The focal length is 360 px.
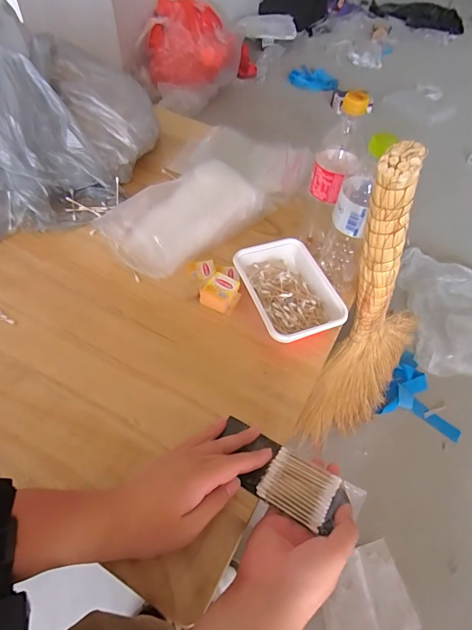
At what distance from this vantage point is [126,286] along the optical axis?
0.542 metres

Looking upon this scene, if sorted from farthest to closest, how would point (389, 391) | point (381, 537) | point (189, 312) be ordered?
point (389, 391)
point (381, 537)
point (189, 312)

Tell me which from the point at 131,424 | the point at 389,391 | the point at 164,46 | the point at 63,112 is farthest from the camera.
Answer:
the point at 164,46

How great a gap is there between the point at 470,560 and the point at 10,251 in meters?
1.082

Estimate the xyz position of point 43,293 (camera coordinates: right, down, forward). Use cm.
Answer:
(-28.1, -3.2, 53.4)

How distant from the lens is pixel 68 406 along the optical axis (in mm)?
429

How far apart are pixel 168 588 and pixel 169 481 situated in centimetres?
10.0

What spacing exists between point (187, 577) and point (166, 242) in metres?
0.431

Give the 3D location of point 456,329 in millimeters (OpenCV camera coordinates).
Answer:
(715, 47, 1181)

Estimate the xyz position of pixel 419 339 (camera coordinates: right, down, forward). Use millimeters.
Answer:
(580, 76, 1155)

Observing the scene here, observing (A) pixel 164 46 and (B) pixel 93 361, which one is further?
(A) pixel 164 46

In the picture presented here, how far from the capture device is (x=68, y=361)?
46.6 cm

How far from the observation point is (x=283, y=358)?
48.5cm

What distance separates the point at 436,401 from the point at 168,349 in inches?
34.43

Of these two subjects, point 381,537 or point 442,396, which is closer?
point 381,537

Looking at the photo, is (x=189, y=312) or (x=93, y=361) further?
(x=189, y=312)

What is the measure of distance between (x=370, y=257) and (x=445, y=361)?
0.832 m

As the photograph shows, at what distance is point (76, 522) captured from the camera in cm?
30.5

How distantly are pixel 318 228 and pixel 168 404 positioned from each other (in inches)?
15.07

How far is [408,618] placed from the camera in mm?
723

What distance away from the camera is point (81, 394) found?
1.436 feet

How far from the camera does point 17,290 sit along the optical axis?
1.756 ft

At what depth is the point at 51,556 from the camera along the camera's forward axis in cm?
29.2
